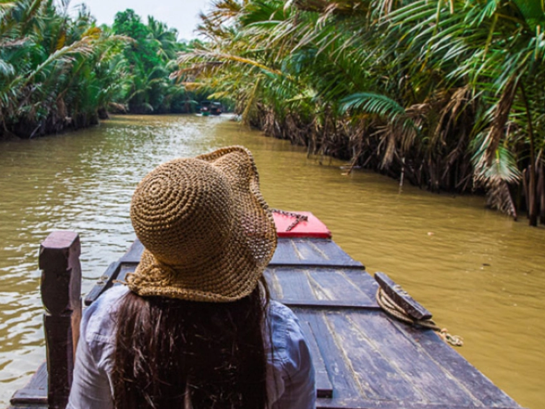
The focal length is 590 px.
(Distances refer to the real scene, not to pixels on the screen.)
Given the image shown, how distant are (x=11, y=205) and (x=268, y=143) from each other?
16187 mm

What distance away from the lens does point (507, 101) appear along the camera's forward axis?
20.7ft

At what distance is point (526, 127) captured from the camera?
7827mm

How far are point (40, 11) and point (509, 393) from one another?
14.7 m

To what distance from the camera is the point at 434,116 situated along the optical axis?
978cm

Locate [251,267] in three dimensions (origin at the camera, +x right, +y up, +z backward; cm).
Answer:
(-5, -13, -124)

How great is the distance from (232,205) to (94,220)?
6.28 m

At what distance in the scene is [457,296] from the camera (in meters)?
5.08

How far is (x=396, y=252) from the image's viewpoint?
21.0 feet

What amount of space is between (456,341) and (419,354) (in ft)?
2.60

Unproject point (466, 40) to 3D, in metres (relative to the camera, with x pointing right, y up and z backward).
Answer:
(1.97, 1.71, -6.70)

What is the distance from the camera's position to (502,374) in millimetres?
3688

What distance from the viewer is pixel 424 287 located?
5.27 m

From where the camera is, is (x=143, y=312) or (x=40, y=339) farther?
(x=40, y=339)

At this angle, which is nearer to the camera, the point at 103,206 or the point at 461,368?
the point at 461,368

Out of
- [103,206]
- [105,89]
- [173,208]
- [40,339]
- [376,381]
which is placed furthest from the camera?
[105,89]

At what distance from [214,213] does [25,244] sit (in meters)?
5.18

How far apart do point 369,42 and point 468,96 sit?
165 cm

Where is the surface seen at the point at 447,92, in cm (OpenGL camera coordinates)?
(256, 168, -959)

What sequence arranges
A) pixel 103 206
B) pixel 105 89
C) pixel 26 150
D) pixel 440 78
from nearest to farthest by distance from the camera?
pixel 103 206 < pixel 440 78 < pixel 26 150 < pixel 105 89

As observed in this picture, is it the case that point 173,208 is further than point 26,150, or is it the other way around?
point 26,150

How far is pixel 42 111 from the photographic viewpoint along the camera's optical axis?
18.5 m

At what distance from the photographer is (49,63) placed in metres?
15.7
